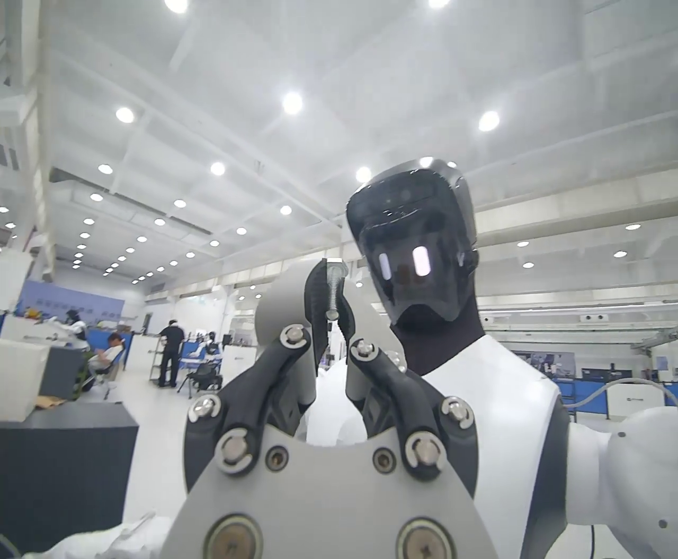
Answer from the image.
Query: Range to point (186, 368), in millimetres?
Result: about 5326 millimetres
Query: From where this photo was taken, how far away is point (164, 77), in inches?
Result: about 94.2 inches
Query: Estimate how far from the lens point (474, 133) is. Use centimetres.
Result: about 278.6 centimetres
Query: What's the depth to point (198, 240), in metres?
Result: about 5.749 metres
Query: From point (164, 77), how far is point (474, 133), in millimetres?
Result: about 3359 millimetres
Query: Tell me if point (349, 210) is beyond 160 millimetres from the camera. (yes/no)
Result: yes
